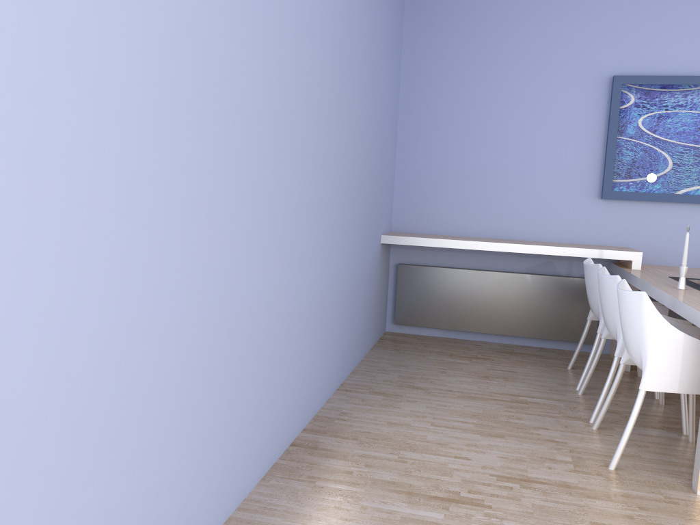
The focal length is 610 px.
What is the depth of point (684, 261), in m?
3.251
